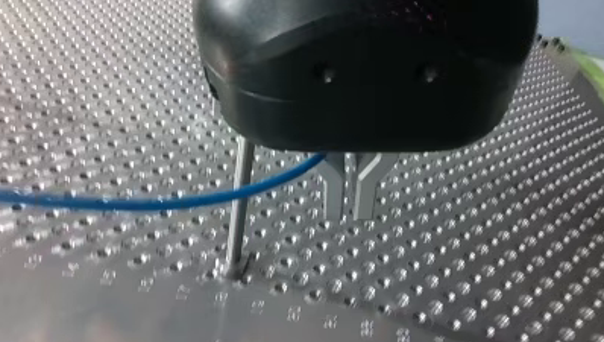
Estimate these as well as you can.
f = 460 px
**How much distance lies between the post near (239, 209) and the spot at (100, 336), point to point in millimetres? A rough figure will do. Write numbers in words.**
Eighty-eight millimetres.

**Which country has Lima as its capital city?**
Lima is the capital city of Peru.

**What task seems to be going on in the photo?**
Working over a perforated metal sheet

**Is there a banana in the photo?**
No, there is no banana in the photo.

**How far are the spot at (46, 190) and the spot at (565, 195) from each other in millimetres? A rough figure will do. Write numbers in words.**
Three hundred ninety-nine millimetres.

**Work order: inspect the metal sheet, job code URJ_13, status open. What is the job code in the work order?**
The job code is URJ_13.

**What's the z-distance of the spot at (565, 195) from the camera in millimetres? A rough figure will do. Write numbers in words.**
Three hundred ninety-four millimetres.

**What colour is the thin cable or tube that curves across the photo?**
The thin cable or tube is blue.

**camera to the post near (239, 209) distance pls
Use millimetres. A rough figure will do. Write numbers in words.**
Two hundred thirty-nine millimetres.

